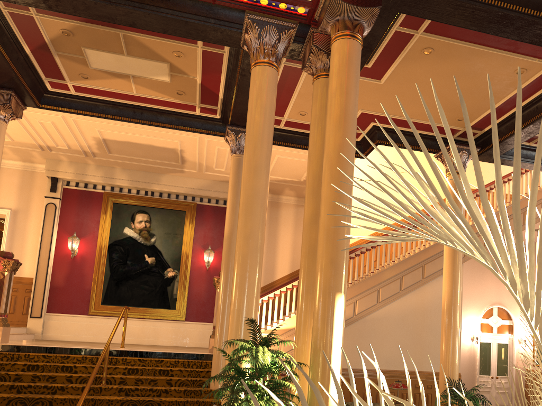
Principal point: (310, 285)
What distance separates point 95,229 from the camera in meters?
12.7

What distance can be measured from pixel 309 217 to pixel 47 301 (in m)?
9.59

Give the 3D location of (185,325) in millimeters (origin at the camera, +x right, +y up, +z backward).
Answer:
(-3441, -1151, -13068)

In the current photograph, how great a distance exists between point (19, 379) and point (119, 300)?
16.5 ft

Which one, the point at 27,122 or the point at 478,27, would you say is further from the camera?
the point at 27,122

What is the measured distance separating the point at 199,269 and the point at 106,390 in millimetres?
5915

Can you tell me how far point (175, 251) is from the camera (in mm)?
13179

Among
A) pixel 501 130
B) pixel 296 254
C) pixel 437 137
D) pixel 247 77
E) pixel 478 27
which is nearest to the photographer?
pixel 437 137

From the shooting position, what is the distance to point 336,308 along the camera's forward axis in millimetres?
4832

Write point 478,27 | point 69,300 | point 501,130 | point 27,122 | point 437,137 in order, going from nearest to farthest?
point 437,137
point 478,27
point 501,130
point 27,122
point 69,300

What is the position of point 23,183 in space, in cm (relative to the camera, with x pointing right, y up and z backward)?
(-782, 279, -1263)

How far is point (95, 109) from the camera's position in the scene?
871 cm

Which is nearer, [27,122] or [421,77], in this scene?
[421,77]

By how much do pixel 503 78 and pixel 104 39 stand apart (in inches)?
242

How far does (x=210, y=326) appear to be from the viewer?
13230 mm

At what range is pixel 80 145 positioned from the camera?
11226mm

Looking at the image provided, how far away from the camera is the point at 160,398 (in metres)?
7.94

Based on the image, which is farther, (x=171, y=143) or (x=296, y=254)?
(x=296, y=254)

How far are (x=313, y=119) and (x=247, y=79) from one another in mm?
1871

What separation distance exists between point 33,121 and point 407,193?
1081cm

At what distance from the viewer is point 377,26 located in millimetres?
5782

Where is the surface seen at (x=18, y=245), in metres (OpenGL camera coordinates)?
(-7.83, 1.08, -12.45)

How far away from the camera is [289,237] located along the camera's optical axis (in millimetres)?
14305
